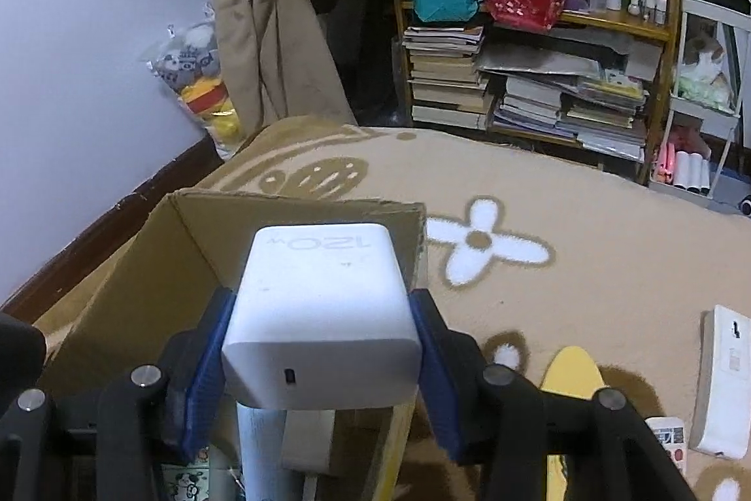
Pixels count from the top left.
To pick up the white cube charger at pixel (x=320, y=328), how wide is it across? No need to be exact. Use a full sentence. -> Side to side, the width of the white cube charger at pixel (x=320, y=328) is about 2 inches.
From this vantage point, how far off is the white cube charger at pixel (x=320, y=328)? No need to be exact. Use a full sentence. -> The z-distance from the camera to the white cube charger at pixel (x=320, y=328) is 4 inches.
